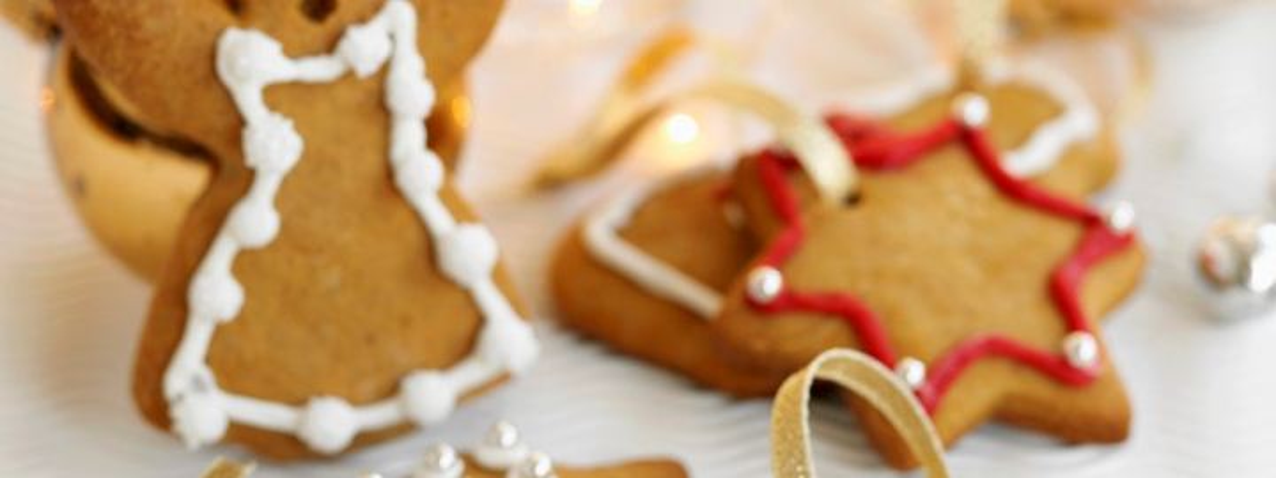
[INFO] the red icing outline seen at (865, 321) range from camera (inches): 15.0
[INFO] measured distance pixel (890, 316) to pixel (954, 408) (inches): 0.6
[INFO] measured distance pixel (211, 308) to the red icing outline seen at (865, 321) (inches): 3.7
